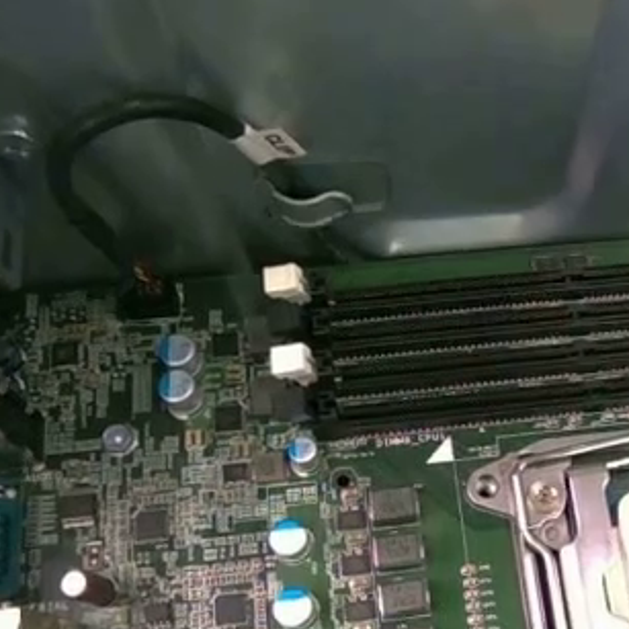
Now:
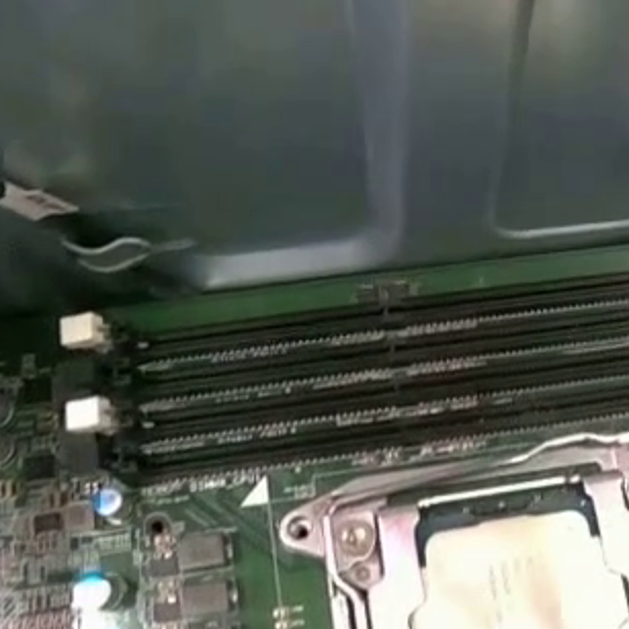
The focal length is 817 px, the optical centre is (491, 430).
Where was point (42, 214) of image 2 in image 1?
[268, 157]
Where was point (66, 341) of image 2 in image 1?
[269, 289]
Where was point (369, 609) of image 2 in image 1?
[561, 568]
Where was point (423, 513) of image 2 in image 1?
[612, 474]
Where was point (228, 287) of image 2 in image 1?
[407, 254]
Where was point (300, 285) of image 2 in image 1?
[479, 254]
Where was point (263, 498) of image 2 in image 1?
[448, 457]
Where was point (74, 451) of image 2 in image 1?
[278, 396]
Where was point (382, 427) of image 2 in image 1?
[563, 390]
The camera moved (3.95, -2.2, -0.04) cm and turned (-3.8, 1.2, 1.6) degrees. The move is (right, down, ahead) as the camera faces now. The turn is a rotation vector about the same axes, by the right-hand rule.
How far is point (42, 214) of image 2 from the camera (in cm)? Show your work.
Same point in image 1: (268, 157)
Lens distortion: too large to triangulate
Estimated depth: about 16.3 cm
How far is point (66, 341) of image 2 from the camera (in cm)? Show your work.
Same point in image 1: (269, 289)
Lens distortion: small
With the camera's turn undone = (269, 289) rotated by (3.8, -1.2, -1.6) degrees = (243, 238)
Shift in x = 243 - 66 = 177 px
Pixels from centre = 243 - 491 = -248 px
Depth = (focal length * move right - pixels from centre * move ahead) / shift = (817 * 3.95 - (-248) * (-0.04)) / 177 = (3227.15 - 9.92) / 177 = 3217.23 / 177 = 18.2 cm
